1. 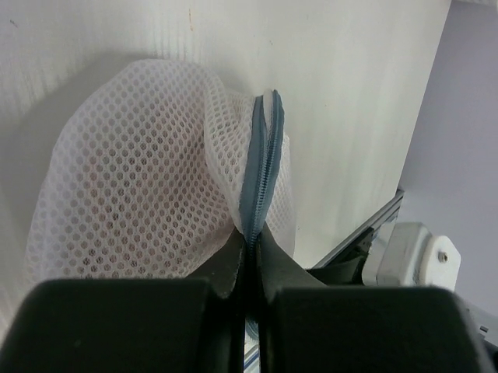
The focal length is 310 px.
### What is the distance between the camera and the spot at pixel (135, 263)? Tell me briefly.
Maybe 14.5 cm.

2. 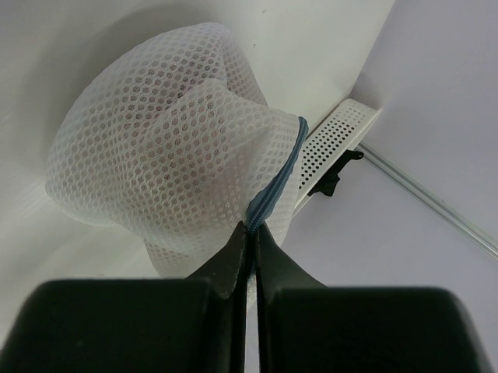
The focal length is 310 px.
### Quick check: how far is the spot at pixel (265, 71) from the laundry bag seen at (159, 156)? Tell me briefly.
~18.9 cm

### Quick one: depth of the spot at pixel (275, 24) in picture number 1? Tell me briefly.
That's 22.5 cm.

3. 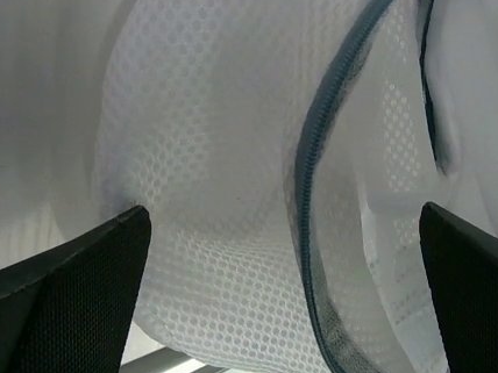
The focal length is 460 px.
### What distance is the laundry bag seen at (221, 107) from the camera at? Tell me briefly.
About 14.6 cm from the camera.

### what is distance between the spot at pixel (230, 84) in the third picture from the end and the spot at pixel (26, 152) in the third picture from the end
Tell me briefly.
Roughly 12.8 cm.

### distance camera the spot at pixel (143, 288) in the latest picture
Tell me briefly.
I'd estimate 15.7 cm.

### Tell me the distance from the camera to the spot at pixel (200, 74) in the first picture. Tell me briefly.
17.3 cm, roughly.

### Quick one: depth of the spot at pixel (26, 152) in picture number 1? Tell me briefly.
Approximately 13.3 cm.

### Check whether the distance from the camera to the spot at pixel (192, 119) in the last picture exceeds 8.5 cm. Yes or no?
Yes.

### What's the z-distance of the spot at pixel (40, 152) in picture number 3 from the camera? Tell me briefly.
Somewhere near 14.7 cm.

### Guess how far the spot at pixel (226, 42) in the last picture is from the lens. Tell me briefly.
Roughly 14.2 cm.

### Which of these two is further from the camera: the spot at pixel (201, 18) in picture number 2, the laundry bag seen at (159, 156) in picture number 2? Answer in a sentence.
It would be the spot at pixel (201, 18) in picture number 2.

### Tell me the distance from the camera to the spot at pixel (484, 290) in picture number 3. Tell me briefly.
Close to 9.7 cm.

